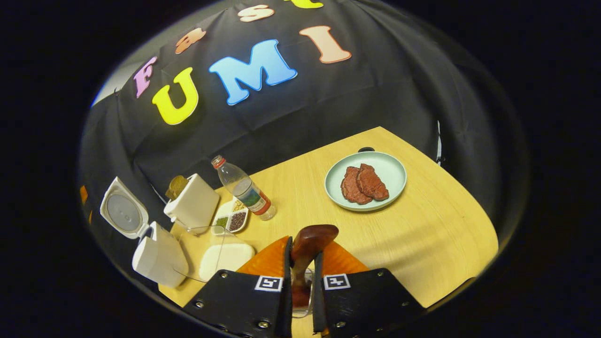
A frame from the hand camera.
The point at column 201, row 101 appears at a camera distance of 0.508 m.
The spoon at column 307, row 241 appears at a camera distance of 0.090 m.
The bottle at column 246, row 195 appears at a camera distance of 0.325 m.
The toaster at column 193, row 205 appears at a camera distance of 0.409 m.
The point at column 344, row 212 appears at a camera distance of 0.307 m.
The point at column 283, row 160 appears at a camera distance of 0.695 m.
